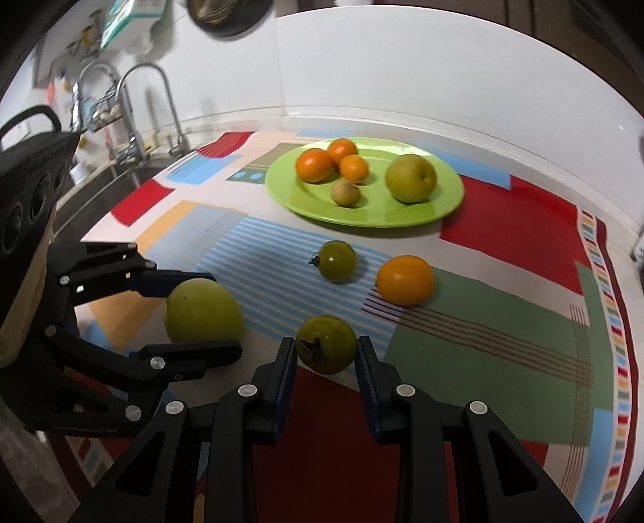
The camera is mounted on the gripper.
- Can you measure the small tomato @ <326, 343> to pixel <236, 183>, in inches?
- 11 in
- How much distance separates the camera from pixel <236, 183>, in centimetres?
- 29 cm
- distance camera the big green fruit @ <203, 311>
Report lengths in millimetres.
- 116 mm
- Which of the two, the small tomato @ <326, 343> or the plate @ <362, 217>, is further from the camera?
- The plate
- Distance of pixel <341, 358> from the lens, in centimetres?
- 10 cm
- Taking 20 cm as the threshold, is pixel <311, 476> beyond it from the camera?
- Nope
